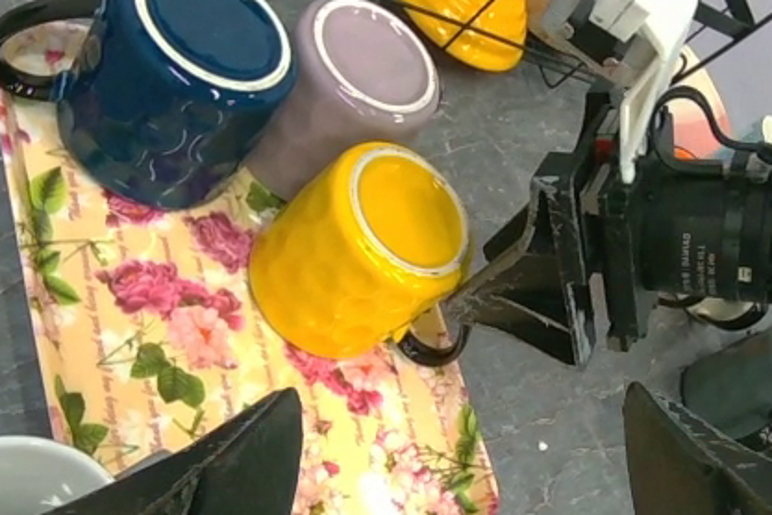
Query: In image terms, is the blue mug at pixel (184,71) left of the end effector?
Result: Yes.
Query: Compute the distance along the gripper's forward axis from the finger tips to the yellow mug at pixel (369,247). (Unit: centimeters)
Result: Approximately 14.7 centimeters.
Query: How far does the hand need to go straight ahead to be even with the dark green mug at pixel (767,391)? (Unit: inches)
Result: Roughly 8.2 inches ahead of the tips.
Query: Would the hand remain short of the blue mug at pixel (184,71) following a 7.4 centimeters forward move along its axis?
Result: Yes.
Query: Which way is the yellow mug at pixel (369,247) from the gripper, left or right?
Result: Left, that's it.
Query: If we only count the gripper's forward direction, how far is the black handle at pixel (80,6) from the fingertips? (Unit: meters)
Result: 0.215 meters ahead.
